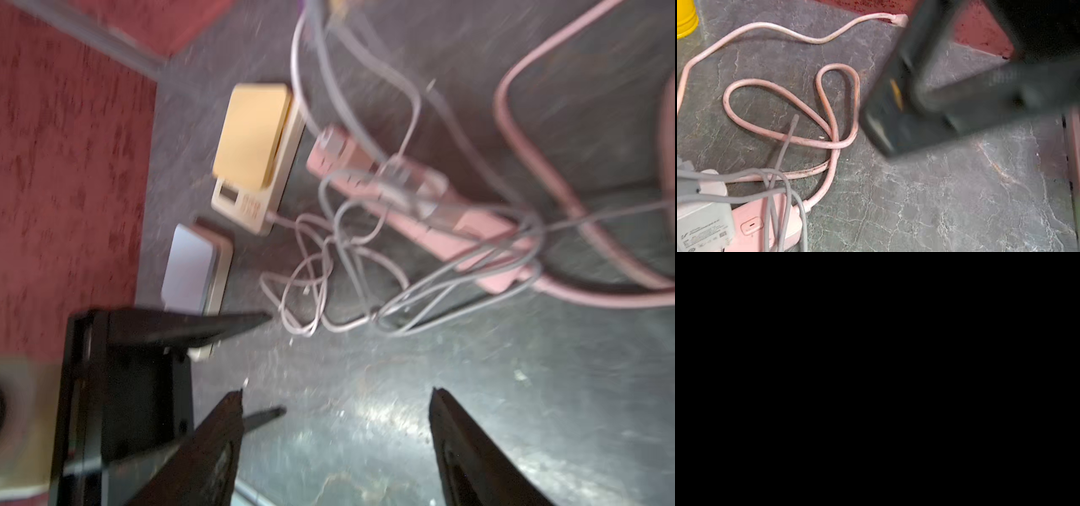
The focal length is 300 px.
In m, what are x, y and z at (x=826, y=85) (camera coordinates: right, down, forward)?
(-0.072, -0.049, 0.409)

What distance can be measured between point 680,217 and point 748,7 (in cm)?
42.5

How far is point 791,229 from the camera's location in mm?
229

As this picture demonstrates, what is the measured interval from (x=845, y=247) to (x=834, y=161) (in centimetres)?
8.5

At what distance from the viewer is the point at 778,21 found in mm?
487

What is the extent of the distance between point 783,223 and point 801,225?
16mm

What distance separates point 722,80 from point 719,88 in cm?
1.4

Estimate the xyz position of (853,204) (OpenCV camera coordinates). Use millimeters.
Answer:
(-25, 73, 293)

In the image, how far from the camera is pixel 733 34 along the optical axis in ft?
1.31

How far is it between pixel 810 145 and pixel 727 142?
0.305ft

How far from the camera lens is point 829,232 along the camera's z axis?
0.27 meters

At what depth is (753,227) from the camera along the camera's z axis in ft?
0.72

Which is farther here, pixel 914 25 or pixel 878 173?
pixel 878 173

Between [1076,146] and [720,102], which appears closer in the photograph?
[720,102]

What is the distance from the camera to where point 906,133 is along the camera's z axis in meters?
0.07

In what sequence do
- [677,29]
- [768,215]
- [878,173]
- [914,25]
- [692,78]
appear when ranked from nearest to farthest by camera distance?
[914,25]
[768,215]
[878,173]
[692,78]
[677,29]

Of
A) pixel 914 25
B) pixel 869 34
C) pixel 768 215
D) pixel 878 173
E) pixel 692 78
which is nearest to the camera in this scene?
pixel 914 25

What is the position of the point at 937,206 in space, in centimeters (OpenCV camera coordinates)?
(5.7, 7.7, 31.8)

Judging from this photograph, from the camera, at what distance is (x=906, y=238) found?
0.28 m

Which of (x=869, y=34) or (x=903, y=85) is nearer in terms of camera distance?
(x=903, y=85)

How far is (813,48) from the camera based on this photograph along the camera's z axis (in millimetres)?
456

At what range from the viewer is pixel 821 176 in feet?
1.01

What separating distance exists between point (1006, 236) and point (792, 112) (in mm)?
257
